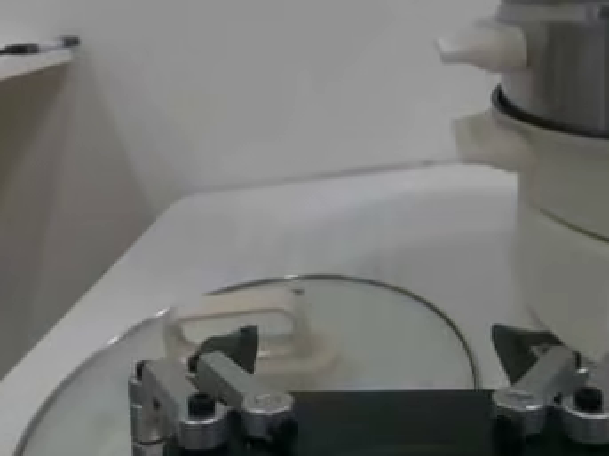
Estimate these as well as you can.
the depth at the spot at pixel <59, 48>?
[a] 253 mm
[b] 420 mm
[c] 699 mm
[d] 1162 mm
[c]
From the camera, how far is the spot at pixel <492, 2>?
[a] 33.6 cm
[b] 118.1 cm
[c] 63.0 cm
[c]
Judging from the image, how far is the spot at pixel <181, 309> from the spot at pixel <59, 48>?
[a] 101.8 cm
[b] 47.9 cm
[b]
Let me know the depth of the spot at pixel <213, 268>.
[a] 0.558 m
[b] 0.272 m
[a]
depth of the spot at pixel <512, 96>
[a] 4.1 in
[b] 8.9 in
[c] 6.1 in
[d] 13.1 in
[d]
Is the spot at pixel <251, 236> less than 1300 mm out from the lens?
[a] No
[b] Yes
[b]
